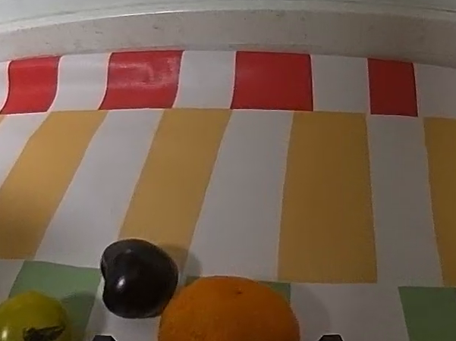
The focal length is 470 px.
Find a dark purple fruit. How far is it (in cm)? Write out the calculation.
Pixel: (136, 286)
Endpoints: (139, 239), (139, 319)
Size in the image = 319 − 239 = 80 px
Actual size ≈ 2.6 cm
Distance from the camera = focal length × actual size ÷ size in the image = 470 × 2.6 ÷ 80 = 15.3 cm
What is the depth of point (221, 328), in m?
0.118
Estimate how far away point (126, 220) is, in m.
0.191
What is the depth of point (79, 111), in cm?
25.2
